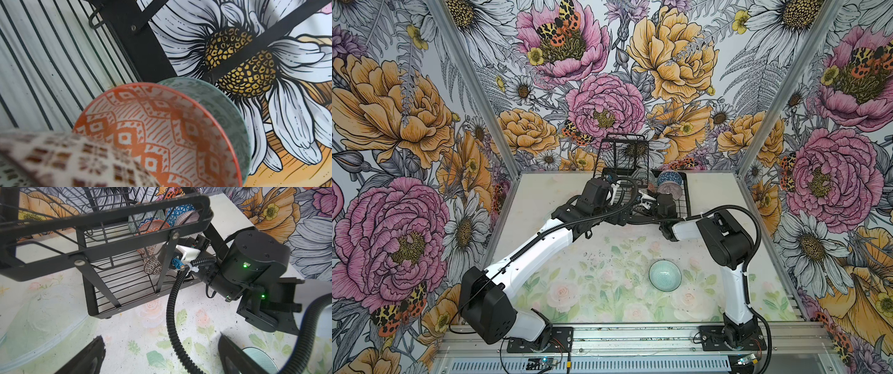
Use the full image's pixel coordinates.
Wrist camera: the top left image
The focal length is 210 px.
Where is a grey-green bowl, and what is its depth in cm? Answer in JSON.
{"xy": [221, 109], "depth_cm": 17.3}
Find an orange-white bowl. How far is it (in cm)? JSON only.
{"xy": [162, 145], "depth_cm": 17.5}
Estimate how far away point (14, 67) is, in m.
0.156
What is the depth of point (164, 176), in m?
0.177
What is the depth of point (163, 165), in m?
0.178
